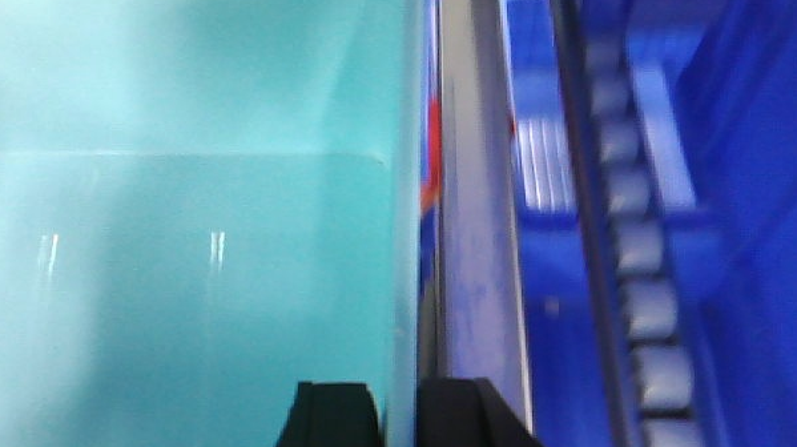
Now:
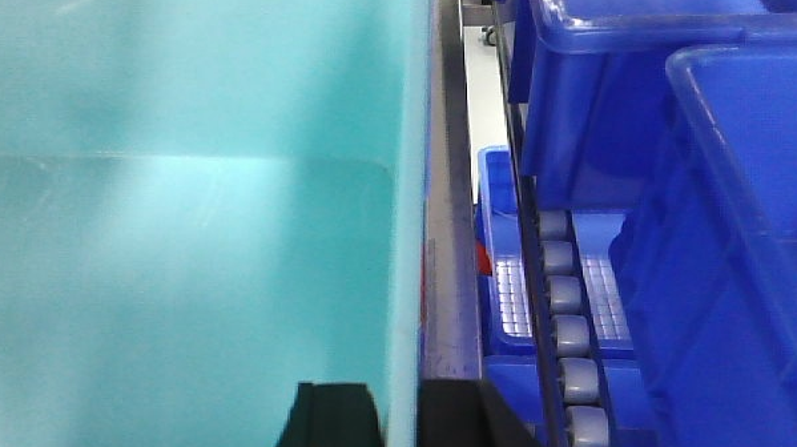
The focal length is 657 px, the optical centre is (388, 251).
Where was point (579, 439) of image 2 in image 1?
[638, 322]
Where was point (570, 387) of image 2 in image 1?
[624, 263]
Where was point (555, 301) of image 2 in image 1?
[605, 154]
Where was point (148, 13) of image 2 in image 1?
out of view
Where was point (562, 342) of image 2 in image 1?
[614, 205]
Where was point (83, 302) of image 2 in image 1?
out of view
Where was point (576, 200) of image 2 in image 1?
[634, 22]
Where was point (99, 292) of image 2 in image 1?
out of view
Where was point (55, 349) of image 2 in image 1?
out of view
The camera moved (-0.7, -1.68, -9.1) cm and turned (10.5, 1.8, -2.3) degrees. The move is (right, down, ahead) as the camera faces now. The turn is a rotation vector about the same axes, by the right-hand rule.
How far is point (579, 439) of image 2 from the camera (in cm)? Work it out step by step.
Match in image 1: (638, 322)
Lens distortion: small
Corrected for the turn = (638, 322) rotated by (-10.5, -1.8, 2.3) degrees = (618, 456)
Shift in x = 618 - 579 = 39 px
Pixels from centre = 618 - 388 = 230 px
Depth = (focal length * move right - pixels from centre * move ahead) / shift = (657 * (-0.7) - 230 * (-9.1)) / 39 = (-459.9 - (-2093)) / 39 = 1633.1 / 39 = 41.9 cm
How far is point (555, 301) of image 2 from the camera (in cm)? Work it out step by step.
Match in image 1: (605, 154)
Lens distortion: small
Corrected for the turn = (605, 154) rotated by (-10.5, -1.8, 2.3) degrees = (582, 284)
Shift in x = 582 - 555 = 27 px
Pixels from centre = 582 - 388 = 194 px
Depth = (focal length * move right - pixels from centre * move ahead) / shift = (657 * (-0.7) - 194 * (-9.1)) / 27 = (-459.9 - (-1765.4)) / 27 = 1305.5 / 27 = 48.4 cm
